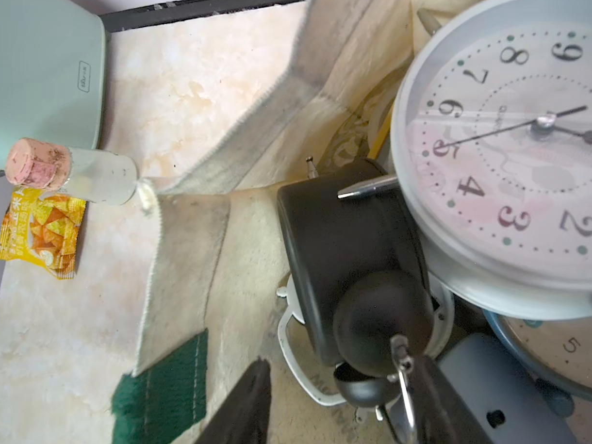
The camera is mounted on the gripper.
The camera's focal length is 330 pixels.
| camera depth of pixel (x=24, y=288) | 21.7in. |
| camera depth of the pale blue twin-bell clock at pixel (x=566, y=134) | 3.7in. |
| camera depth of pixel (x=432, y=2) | 4.8in. |
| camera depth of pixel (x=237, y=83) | 15.5in. |
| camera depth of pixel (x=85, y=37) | 18.5in. |
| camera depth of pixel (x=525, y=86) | 4.0in. |
